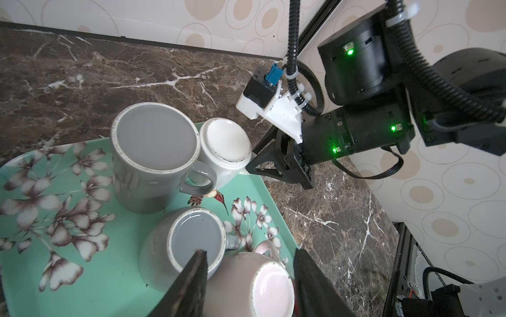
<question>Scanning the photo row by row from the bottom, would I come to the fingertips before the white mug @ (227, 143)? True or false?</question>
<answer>True.</answer>
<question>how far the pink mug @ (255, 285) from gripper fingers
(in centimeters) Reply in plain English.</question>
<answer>That's about 8.8cm.</answer>
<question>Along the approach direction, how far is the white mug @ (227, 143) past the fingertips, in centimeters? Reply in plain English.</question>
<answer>I'd say 16.9cm.</answer>
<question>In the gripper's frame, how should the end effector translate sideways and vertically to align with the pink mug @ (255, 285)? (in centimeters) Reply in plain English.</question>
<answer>It's 0.4cm right and 8.2cm down.</answer>
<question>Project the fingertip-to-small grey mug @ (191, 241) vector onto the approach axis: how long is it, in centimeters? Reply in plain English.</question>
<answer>About 4.4cm, forward only.</answer>
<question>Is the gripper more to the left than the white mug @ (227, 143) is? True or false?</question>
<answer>false</answer>
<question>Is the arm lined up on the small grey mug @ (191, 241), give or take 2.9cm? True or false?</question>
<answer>false</answer>
